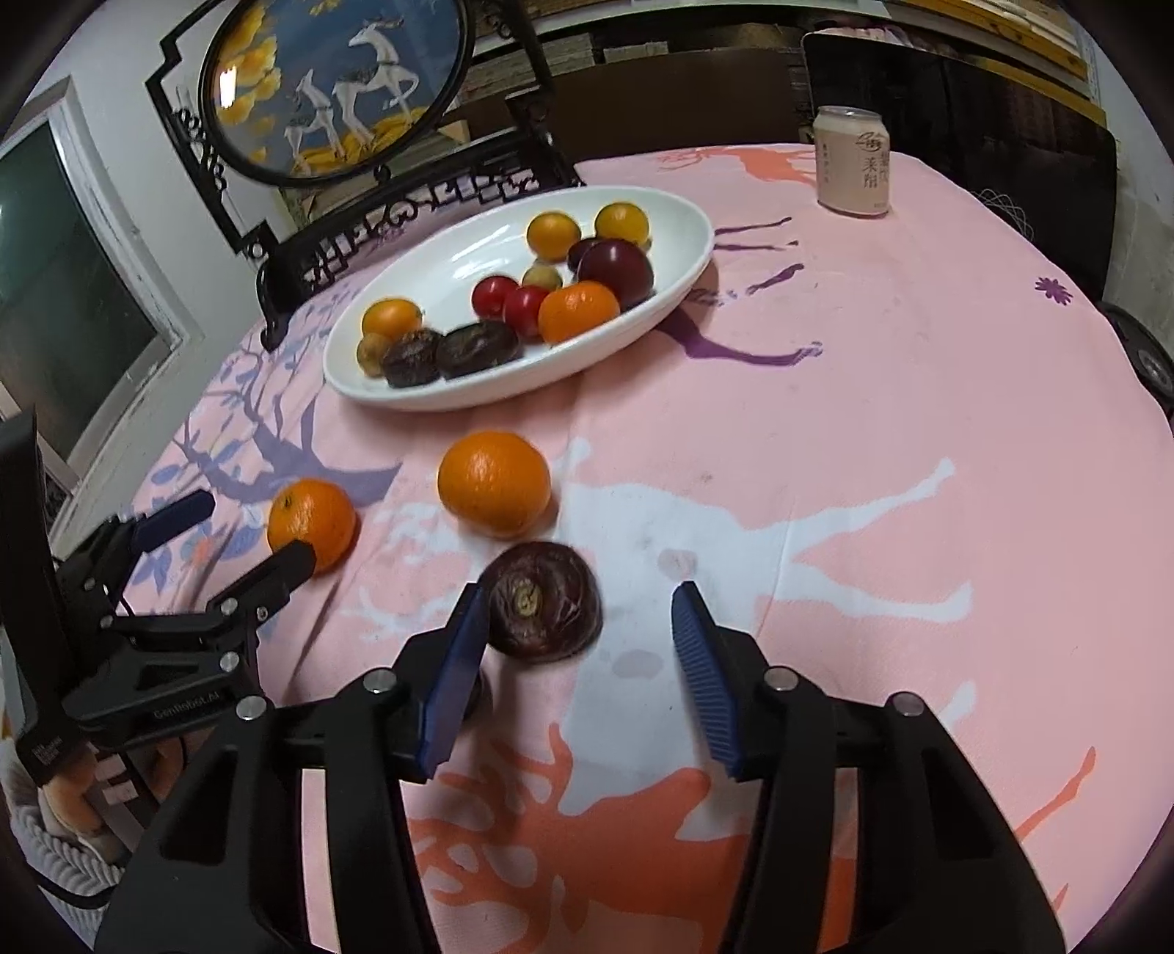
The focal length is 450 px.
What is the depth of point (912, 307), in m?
0.189
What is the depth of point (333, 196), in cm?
108.3
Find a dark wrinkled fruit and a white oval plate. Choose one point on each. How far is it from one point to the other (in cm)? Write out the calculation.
Dark wrinkled fruit: pixel (544, 610), depth ≈ 13.0 cm
White oval plate: pixel (660, 227), depth ≈ 27.0 cm
Gap across the image ≈ 21.9 cm
Depth gap = 27.0 − 13.0 = 14.0 cm
Straight-line distance = √(gap across the image² + depth gap²) = √(21.9² + 14.0²) = 26.0 cm
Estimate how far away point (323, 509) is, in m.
0.176
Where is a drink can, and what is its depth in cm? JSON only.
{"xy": [853, 161], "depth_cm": 23.2}
